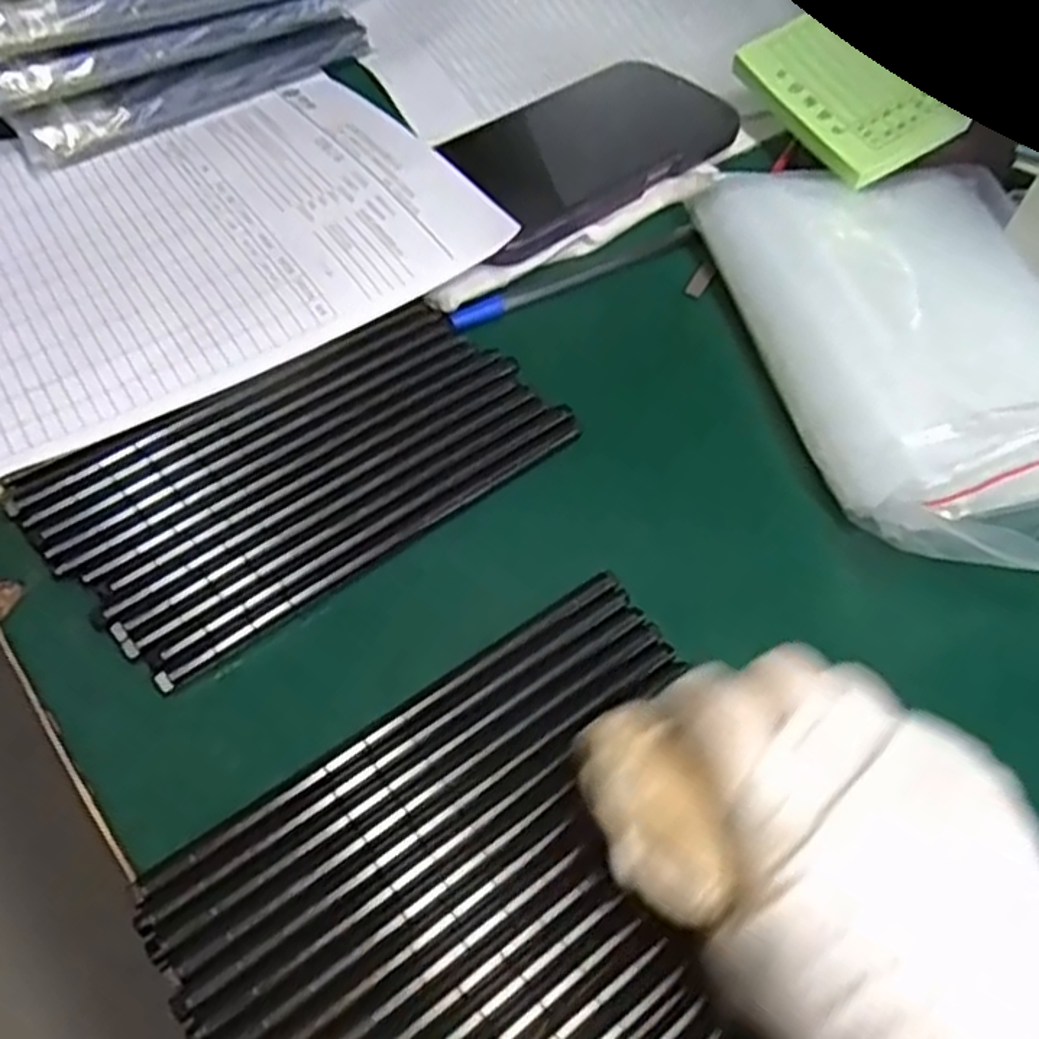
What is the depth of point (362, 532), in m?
0.322
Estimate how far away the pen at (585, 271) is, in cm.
40.7
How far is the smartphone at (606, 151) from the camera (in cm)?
44.3
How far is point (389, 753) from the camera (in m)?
0.282
